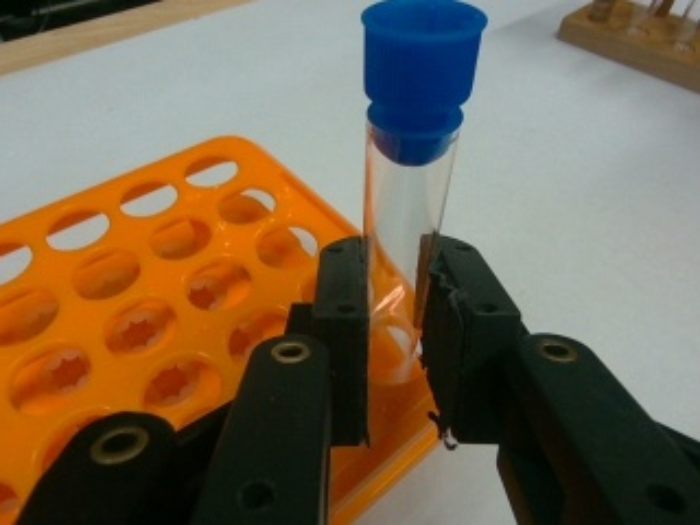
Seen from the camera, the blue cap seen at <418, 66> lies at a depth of 2.1 inches.
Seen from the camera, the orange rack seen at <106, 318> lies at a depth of 4.8 inches.
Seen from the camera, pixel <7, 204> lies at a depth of 8.6 inches.
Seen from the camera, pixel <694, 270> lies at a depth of 7.9 inches.
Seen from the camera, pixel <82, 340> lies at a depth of 4.6 inches.
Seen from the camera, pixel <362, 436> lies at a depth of 3.4 inches.
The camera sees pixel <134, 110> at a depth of 10.6 inches.
